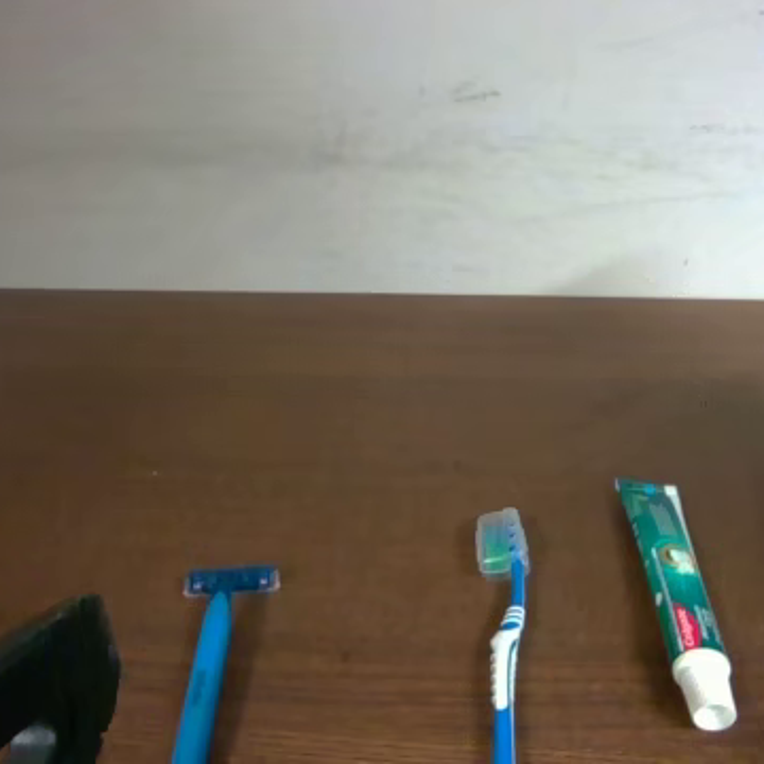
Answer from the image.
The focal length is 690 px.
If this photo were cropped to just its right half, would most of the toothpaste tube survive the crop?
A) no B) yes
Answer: B
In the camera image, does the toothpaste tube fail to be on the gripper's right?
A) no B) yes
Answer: A
